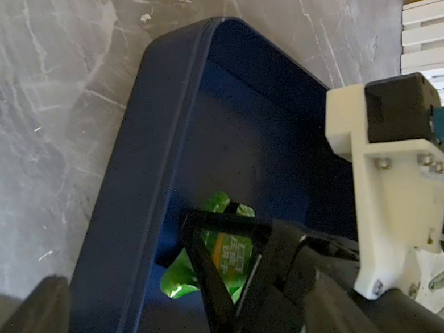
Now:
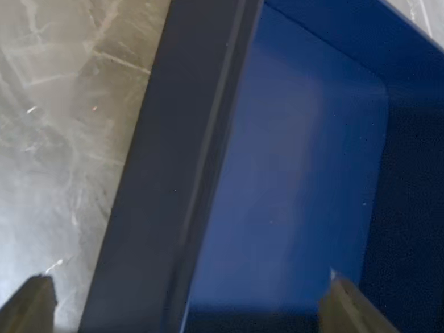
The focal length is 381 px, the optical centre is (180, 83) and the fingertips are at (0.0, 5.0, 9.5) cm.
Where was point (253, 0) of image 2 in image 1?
[200, 56]
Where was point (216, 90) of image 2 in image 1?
[175, 114]
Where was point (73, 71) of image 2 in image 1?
[69, 103]
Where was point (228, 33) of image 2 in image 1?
[184, 76]
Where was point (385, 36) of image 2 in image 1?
[301, 90]
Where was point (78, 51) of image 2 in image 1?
[73, 88]
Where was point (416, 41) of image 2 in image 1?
[323, 93]
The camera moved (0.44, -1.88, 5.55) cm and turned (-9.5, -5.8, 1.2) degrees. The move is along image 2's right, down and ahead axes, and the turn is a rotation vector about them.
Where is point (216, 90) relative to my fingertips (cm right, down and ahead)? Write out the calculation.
Same point in image 1: (175, 114)
Lens distortion: small
With the camera's turn undone = (175, 114) rotated by (9.5, 5.8, -1.2) degrees = (214, 50)
Disparity in y = 50 - 90 = -40 px
Pixels from centre = 50 - 83 = -33 px
Depth = (focal length * move down - pixels from centre * move ahead) / disparity = (381 * (-1.88) - (-33) * 5.55) / (-40) = (-716.28 - (-183.15)) / (-40) = -533.13 / (-40) = 13.3 cm
Right of the camera = (x - centre x) * depth / focal length = (216 - 180) * 13.3 / 381 = 1.3 cm
Down from the camera = (y - centre y) * depth / focal length = (90 - 83) * 13.3 / 381 = 0.2 cm
Offset = (right, down, depth) - fingertips = (1.3, 0.2, 13.3) - (0.0, 5.0, 9.5) = (1.3, -4.8, 3.8) cm
Between the fingers? no
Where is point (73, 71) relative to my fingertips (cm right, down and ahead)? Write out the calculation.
Same point in image 1: (69, 103)
Lens distortion: small
With the camera's turn undone = (69, 103) rotated by (9.5, 5.8, -1.2) degrees = (109, 42)
Disparity in x = 109 - 73 = 36 px
Pixels from centre = 109 - 180 = -71 px
Depth = (focal length * move right - pixels from centre * move ahead) / disparity = (381 * 0.44 - (-71) * 5.55) / 36 = (167.64 - (-394.05)) / 36 = 561.69 / 36 = 15.6 cm
Right of the camera = (x - centre x) * depth / focal length = (73 - 180) * 15.6 / 381 = -4.4 cm
Down from the camera = (y - centre y) * depth / focal length = (71 - 83) * 15.6 / 381 = -0.5 cm
Offset = (right, down, depth) - fingertips = (-4.4, -0.5, 15.6) - (0.0, 5.0, 9.5) = (-4.4, -5.5, 6.1) cm
Between the fingers? no
